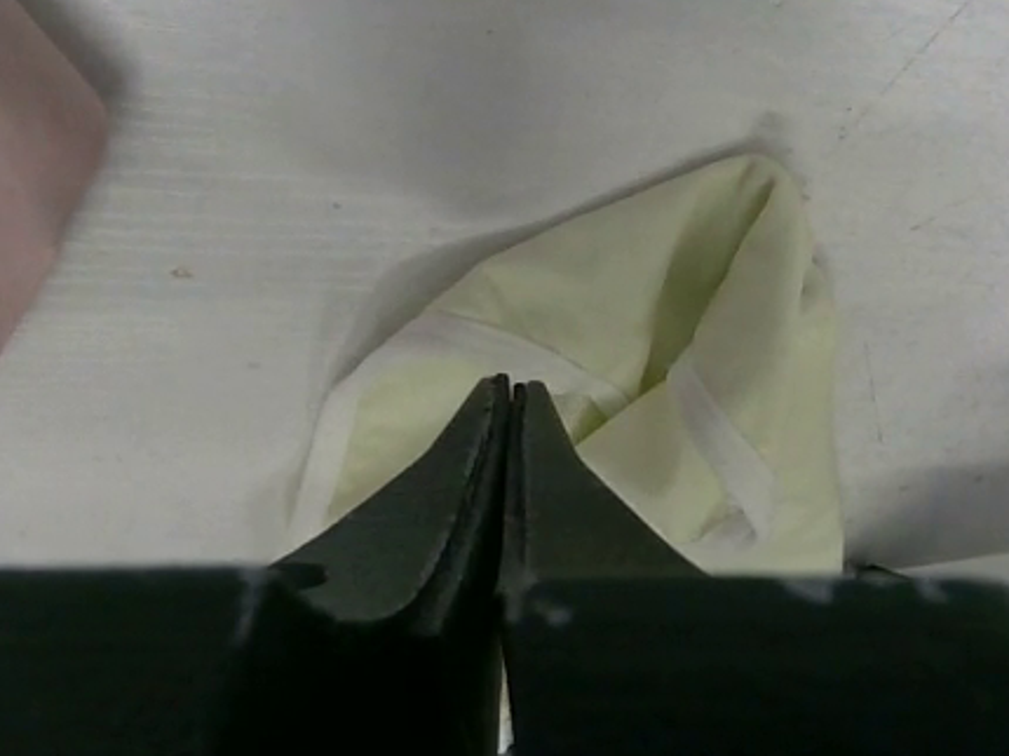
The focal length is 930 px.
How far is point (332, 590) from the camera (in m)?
0.069
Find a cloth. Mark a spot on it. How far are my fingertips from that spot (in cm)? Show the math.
Where the fingertips would meet: pixel (517, 396), depth ≈ 14.9 cm
Cloth: pixel (672, 315), depth ≈ 18.2 cm
Ahead = object depth - fingertip depth = 18.2 - 14.9 = 3.3 cm
Right of the fingertips ≈ 2.9 cm
Down from the fingertips ≈ -1.2 cm
Distance = √(ahead² + right² + down²) = √(3.3² + 2.9² + (-1.2)²) = 4.6 cm
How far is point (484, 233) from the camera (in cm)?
17.3
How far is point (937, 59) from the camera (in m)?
0.161
